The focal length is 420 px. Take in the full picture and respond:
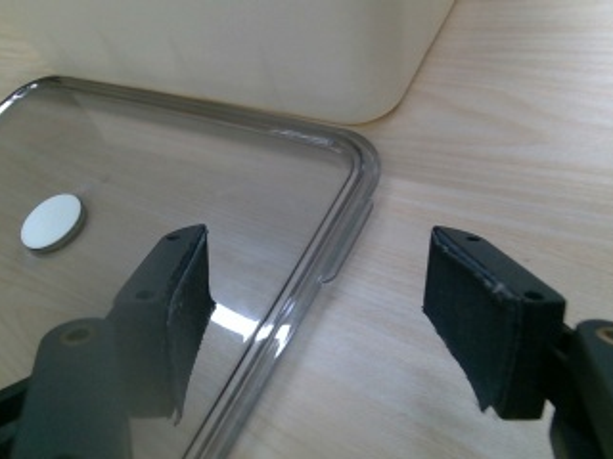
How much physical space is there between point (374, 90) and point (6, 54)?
0.362 metres

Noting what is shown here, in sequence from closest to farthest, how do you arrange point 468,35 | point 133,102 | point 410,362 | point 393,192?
1. point 410,362
2. point 393,192
3. point 468,35
4. point 133,102

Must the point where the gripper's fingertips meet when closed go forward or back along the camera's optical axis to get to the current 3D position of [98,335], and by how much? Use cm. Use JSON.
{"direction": "back", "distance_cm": 4.9}

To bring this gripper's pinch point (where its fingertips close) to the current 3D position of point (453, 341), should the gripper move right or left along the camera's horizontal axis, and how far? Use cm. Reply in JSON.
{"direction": "right", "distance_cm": 3.0}

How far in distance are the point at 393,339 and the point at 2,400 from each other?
119mm

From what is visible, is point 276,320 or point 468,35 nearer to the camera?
point 276,320

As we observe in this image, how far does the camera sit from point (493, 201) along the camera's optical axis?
0.573ft

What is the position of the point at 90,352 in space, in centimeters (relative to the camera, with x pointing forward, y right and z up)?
(6.0, -3.2, -1.8)

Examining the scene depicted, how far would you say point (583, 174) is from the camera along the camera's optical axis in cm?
17.4

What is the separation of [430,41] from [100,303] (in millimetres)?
212

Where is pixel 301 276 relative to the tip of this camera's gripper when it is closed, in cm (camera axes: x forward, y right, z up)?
(5.9, -0.4, -1.3)

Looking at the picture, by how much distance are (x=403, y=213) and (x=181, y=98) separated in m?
0.162

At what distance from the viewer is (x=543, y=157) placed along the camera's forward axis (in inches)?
7.18

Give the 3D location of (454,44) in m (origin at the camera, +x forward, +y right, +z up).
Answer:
(0.237, 0.082, 0.103)

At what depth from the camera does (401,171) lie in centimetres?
19.3

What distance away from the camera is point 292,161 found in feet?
0.684

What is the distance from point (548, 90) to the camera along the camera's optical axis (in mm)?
203

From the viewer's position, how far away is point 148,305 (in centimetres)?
6.8

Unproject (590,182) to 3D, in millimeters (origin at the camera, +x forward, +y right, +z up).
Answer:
(171, 113, 19)

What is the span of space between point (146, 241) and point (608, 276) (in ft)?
0.618

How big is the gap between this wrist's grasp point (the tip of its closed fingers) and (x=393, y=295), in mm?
59

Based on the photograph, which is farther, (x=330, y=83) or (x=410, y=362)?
(x=330, y=83)

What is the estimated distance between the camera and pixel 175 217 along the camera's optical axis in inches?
8.03

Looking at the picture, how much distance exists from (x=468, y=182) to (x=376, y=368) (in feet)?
0.294

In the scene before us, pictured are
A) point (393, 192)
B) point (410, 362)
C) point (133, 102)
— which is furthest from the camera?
point (133, 102)

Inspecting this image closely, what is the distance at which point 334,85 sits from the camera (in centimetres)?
19.3

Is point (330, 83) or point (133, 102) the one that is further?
point (133, 102)
